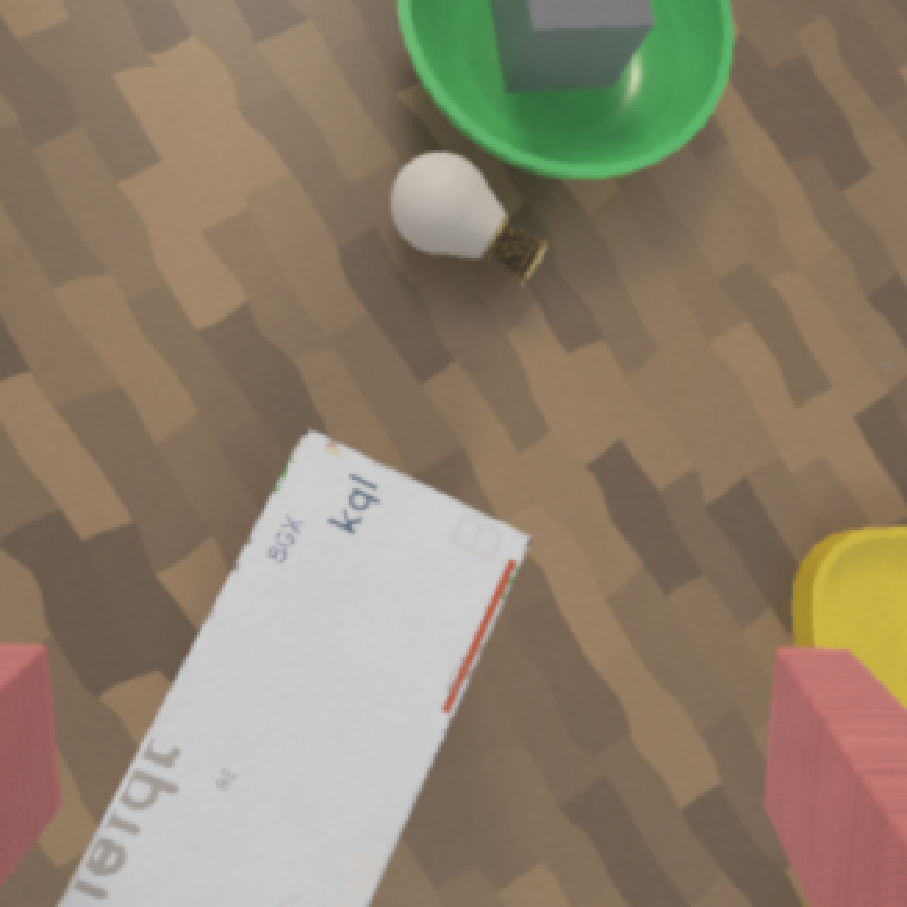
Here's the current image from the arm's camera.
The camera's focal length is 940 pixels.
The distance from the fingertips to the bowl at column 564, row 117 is 206 mm.
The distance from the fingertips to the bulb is 156 mm.
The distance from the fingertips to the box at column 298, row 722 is 38 mm.
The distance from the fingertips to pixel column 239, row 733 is 42 mm.
